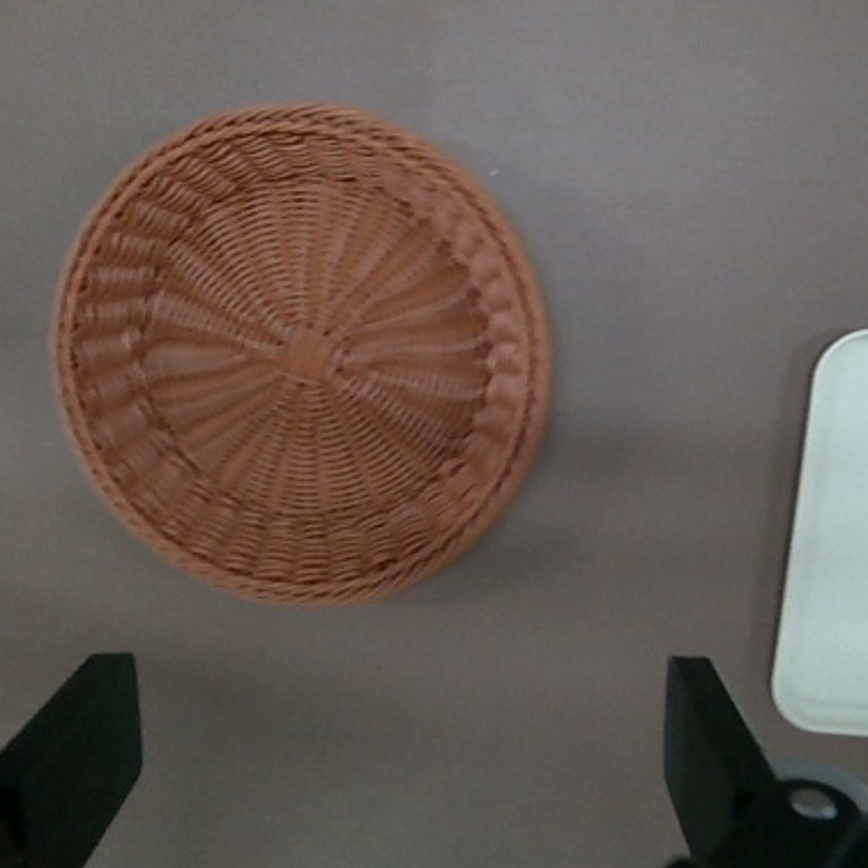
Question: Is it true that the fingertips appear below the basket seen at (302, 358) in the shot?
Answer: yes

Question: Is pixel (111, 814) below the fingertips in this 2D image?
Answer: yes

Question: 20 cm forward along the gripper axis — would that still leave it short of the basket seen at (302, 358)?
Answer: yes

